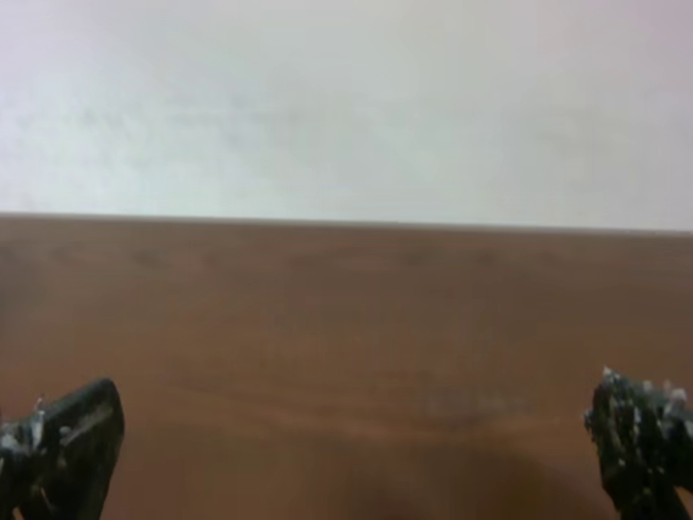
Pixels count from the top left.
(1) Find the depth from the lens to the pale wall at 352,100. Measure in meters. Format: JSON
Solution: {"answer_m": 0.536}
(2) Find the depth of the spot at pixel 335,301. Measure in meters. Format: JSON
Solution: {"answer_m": 0.478}
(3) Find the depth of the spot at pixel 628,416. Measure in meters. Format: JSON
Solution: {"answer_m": 0.083}
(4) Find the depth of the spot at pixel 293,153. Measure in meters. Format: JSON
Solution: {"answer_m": 0.575}
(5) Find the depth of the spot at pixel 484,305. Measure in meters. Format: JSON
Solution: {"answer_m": 0.462}
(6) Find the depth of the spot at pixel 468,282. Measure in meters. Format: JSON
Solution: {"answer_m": 0.497}
